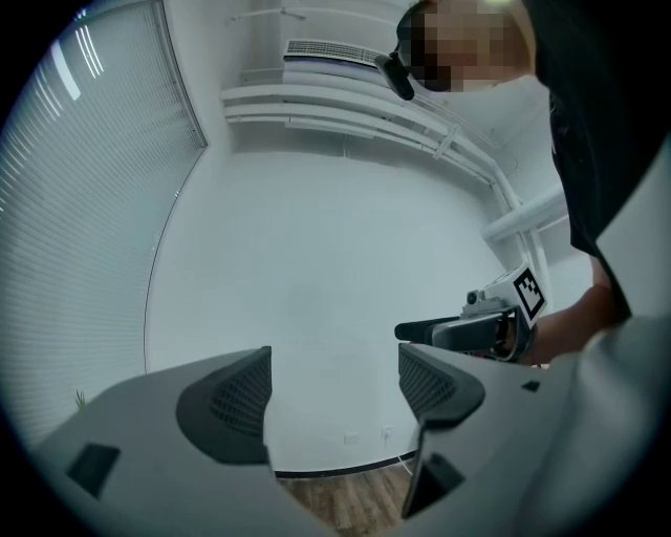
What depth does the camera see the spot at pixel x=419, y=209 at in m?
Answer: 1.291 m
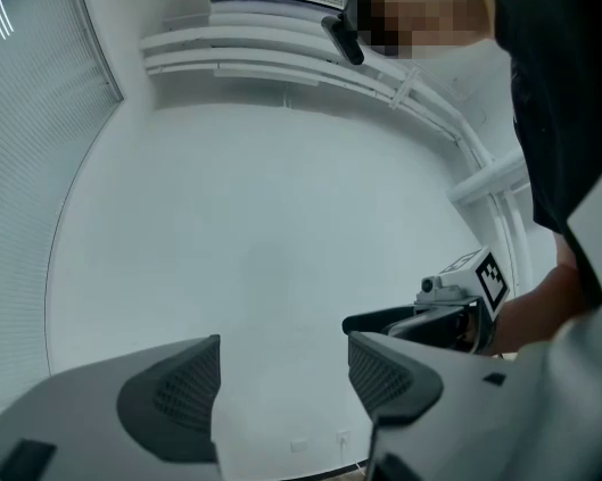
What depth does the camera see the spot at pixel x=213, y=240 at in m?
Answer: 0.779 m
